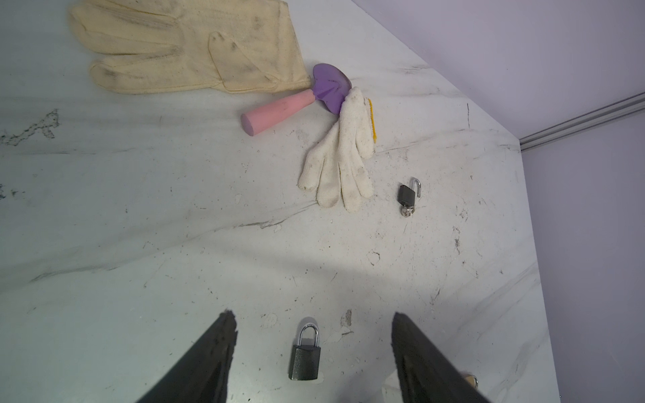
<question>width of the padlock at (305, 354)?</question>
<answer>32 millimeters.</answer>
